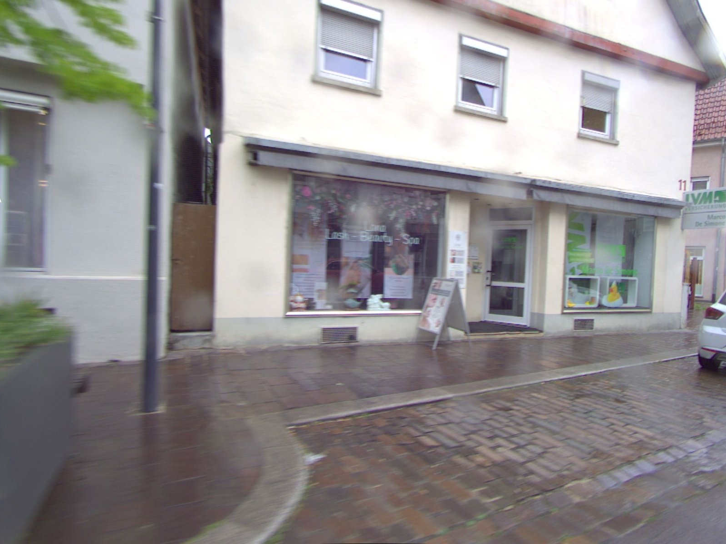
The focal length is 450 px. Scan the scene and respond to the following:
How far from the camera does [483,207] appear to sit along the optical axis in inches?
388

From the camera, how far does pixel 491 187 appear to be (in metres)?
8.07

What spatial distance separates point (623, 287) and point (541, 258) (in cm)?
303

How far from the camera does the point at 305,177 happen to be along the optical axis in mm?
7180

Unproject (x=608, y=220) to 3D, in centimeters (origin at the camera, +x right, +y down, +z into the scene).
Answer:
(573, -115, 1028)

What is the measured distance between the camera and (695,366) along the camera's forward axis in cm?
646

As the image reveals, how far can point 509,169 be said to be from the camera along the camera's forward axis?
8509mm

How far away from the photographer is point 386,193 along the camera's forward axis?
25.4 ft

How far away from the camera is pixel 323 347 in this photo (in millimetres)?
7161

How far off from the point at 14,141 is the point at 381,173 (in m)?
4.74

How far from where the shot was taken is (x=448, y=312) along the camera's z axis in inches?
310

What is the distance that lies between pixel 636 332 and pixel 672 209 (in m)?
2.84

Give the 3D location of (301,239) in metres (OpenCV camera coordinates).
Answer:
(-1.06, -0.54, 7.73)

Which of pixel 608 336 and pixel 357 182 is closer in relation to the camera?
pixel 357 182

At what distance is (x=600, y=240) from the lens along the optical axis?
32.6 ft

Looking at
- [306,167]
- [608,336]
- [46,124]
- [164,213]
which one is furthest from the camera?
[608,336]

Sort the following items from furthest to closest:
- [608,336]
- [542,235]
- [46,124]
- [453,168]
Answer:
[608,336] > [542,235] > [453,168] > [46,124]

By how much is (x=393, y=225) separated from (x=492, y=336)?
2.71 meters

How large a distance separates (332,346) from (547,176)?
205 inches

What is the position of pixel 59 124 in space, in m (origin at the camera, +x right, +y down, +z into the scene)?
(-3.64, -1.70, 5.50)

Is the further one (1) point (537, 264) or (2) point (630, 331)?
(2) point (630, 331)

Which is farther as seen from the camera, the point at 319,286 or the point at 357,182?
the point at 357,182

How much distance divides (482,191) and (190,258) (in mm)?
5402
